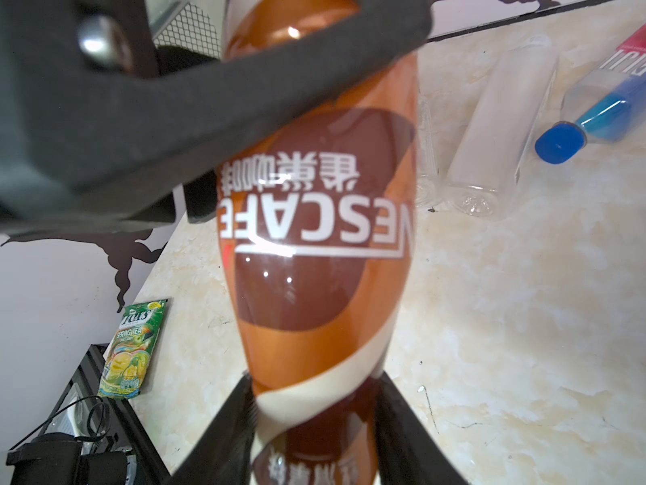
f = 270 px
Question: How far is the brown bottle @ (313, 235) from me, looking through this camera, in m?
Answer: 0.058 metres from the camera.

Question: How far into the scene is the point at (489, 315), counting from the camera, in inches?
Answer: It's roughly 10.3 inches from the lens.

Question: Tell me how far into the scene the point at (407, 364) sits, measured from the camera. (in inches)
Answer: About 10.9 inches from the camera.

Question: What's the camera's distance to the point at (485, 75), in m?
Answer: I'd estimate 0.371 metres.

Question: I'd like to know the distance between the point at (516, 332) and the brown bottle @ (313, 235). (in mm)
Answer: approx 265 millimetres

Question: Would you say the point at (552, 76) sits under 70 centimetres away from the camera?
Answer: yes

